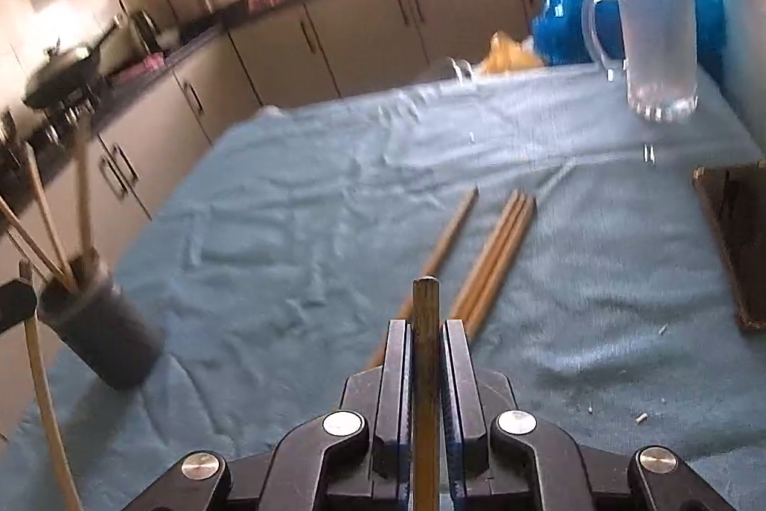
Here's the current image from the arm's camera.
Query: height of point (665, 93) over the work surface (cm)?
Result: 2.5cm.
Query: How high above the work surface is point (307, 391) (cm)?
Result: 0.0cm.
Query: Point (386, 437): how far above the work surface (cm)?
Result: 17.1cm.
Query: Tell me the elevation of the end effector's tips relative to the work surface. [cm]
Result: 13.9cm.
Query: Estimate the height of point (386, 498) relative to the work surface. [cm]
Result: 17.1cm.
